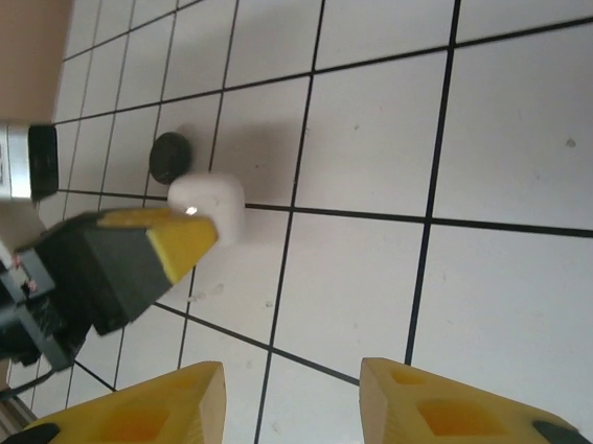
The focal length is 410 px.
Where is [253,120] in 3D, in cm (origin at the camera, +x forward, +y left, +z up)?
(33.4, 3.5, 8.2)

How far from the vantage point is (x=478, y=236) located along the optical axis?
214 mm

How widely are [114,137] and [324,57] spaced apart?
30.2 centimetres

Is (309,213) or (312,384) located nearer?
(312,384)

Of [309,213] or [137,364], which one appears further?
[137,364]

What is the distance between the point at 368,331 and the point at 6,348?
0.208m

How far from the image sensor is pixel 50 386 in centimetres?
50.5

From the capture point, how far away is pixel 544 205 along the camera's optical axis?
0.198 m

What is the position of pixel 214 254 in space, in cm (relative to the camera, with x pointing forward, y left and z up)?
(34.1, 6.8, -2.7)

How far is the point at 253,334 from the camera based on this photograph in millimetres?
302

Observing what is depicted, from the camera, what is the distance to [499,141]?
0.703 ft

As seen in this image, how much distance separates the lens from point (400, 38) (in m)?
0.259

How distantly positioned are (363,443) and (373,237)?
0.120 meters

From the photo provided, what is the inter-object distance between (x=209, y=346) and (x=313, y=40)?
24.9cm

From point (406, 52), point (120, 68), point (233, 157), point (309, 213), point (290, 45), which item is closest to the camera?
point (406, 52)

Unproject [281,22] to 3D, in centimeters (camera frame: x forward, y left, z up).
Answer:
(32.9, 1.2, 15.9)

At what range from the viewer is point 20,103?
65.5 centimetres

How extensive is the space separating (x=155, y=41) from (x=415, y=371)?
47.1 centimetres

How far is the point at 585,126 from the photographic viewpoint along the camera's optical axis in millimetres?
192

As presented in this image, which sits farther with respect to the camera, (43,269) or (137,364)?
(137,364)

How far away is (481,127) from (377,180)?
6.4 centimetres

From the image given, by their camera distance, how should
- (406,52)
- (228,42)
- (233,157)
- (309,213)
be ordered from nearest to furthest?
(406,52) → (309,213) → (233,157) → (228,42)

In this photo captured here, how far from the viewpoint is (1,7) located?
63.1 cm
